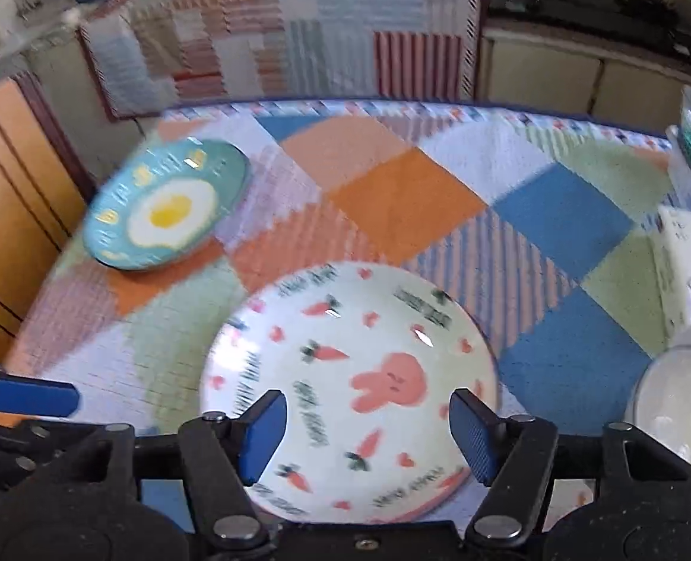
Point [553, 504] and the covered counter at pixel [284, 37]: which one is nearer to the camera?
Point [553, 504]
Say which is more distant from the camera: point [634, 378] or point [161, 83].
Point [161, 83]
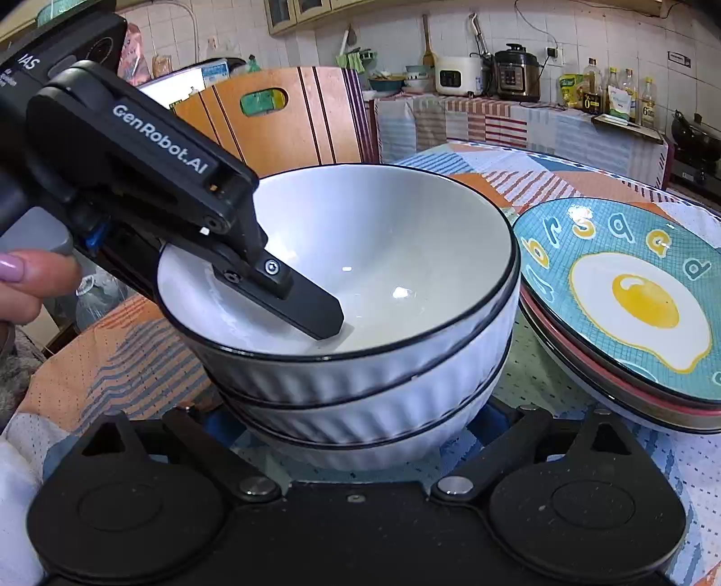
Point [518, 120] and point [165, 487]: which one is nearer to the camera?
Point [165, 487]
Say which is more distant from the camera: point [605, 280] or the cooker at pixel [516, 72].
The cooker at pixel [516, 72]
